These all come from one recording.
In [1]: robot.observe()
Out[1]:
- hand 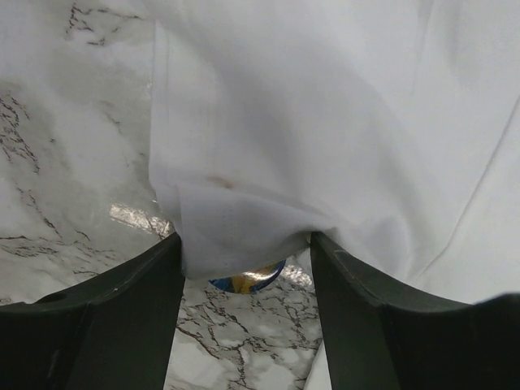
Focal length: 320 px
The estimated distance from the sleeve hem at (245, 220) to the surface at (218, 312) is 2 inches.
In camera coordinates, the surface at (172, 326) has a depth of 5 inches.
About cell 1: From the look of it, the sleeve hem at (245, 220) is 6 inches from the camera.
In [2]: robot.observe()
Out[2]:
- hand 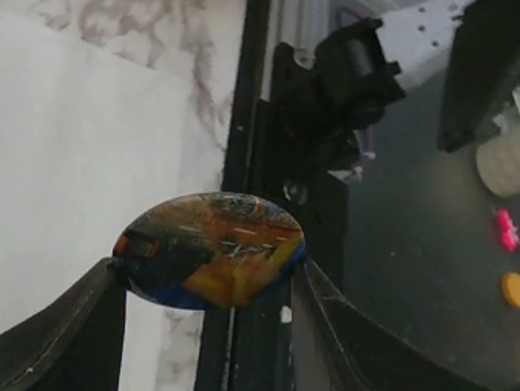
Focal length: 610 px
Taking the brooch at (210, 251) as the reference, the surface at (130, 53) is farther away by 17 inches.
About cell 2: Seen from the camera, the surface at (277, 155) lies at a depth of 25 inches.
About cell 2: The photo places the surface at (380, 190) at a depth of 28 inches.
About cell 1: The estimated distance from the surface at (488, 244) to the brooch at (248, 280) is 5 inches.
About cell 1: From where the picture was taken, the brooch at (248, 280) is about 6 inches away.
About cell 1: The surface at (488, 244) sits 7 inches from the camera.
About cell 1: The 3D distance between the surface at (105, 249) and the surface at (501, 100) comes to 8 inches.
